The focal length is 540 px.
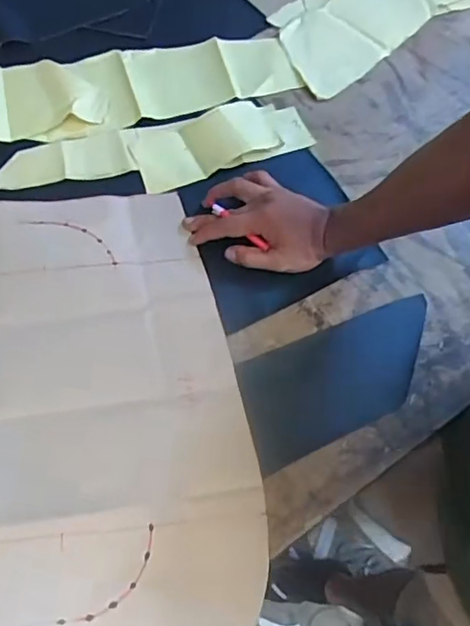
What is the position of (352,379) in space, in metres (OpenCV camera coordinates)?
(0.120, 0.071, 0.609)

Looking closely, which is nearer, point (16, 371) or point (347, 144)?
point (16, 371)

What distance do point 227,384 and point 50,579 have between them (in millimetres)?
238

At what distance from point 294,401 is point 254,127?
0.357 meters

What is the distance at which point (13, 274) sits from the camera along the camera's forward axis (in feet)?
1.860

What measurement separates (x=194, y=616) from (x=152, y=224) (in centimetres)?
40.6

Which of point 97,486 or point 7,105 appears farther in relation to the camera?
point 7,105

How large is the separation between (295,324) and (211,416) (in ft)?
0.465

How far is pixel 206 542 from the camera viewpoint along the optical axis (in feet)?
1.590

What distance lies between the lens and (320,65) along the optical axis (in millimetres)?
787

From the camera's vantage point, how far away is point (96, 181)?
65.8 cm

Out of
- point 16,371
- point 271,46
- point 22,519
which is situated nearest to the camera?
point 22,519

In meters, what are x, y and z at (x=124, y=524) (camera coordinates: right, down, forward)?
(-0.100, 0.187, 0.474)

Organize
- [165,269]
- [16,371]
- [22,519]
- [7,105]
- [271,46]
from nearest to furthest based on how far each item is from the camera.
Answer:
[22,519] → [16,371] → [165,269] → [7,105] → [271,46]

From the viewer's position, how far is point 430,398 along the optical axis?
1.941 ft

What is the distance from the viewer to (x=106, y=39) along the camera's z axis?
76.7 centimetres

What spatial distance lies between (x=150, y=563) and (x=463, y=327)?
1.334ft

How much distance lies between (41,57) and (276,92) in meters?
0.338

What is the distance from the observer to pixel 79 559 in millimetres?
455

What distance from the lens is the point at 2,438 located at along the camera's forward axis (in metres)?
0.488

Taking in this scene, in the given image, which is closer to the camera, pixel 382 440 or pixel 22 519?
pixel 22 519

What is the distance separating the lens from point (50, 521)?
0.456 meters

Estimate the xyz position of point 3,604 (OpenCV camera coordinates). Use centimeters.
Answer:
(-19.1, 24.0, 42.4)
